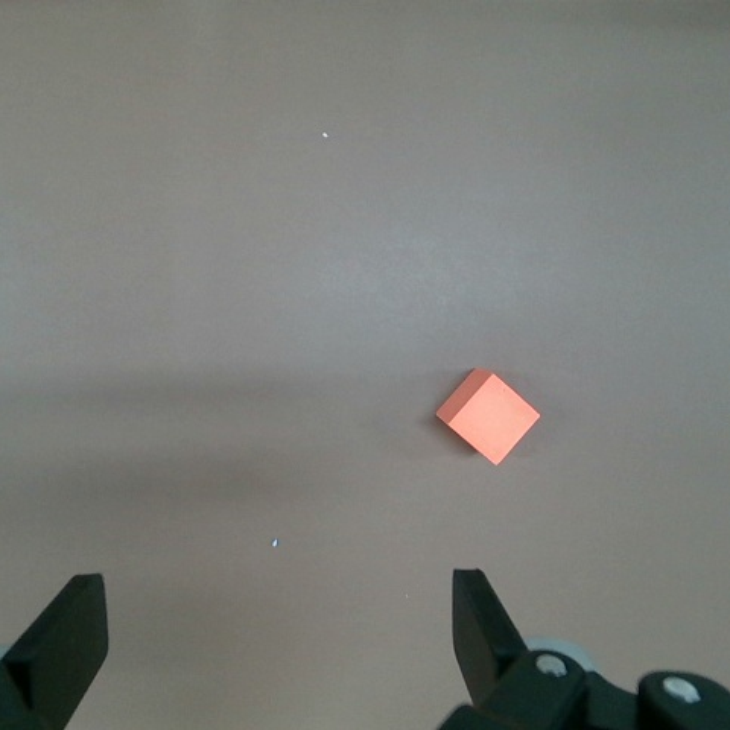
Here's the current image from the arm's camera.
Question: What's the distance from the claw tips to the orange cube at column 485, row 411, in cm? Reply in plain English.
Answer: Distance from the claw tips to the orange cube at column 485, row 411 is estimated at 39.7 cm.

